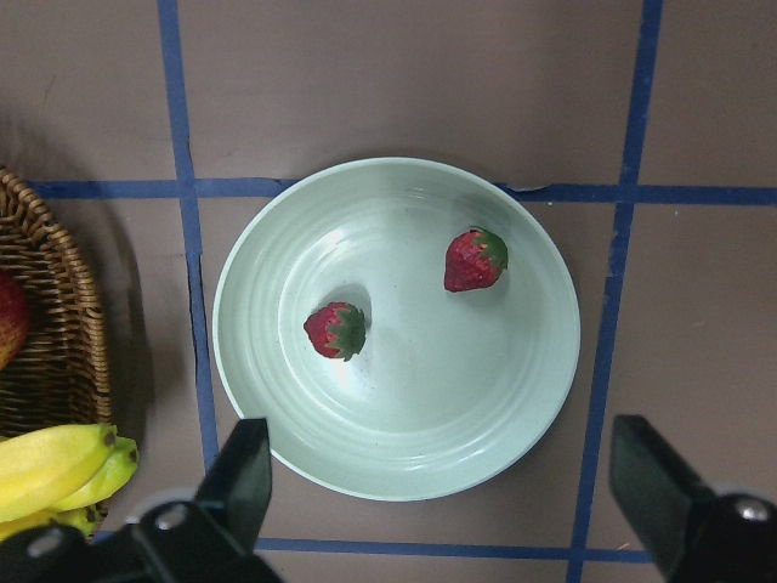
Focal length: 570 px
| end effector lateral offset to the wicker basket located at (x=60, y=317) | 8.2 inches to the left. |
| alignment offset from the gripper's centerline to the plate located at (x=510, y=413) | 2.0 inches to the right / 2.6 inches down. |
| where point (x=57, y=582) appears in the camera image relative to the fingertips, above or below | Below. |
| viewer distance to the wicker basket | 12.7 inches. |
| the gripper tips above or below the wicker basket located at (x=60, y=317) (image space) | Below. |
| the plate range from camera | 12.9 inches. |
